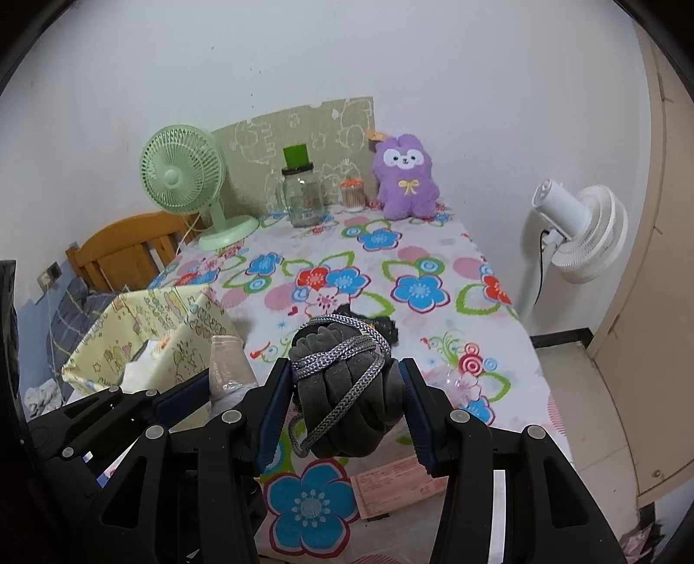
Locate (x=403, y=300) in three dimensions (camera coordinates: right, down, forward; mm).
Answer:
(77, 4, 344)

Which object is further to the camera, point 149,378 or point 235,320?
point 235,320

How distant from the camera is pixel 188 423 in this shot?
0.197 meters

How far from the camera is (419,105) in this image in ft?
1.659

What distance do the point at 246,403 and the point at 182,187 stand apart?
54.1 centimetres

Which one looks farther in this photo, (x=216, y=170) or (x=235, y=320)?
(x=216, y=170)

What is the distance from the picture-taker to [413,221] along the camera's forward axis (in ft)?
1.748

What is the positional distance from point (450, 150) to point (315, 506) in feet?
2.408

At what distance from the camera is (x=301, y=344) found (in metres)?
0.113

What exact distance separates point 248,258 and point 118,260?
0.798m

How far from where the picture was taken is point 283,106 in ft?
1.736

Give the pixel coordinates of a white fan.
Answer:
(581, 226)

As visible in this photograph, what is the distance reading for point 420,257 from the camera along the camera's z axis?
1.379 ft

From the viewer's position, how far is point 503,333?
0.271m

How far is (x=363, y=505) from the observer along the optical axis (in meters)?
0.156

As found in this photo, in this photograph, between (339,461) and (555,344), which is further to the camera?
(555,344)

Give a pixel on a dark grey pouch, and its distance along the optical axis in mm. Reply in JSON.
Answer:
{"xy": [343, 391], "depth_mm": 97}

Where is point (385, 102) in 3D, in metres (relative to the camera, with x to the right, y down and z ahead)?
(0.098, -0.468, 0.510)

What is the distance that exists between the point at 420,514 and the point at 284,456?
0.412ft
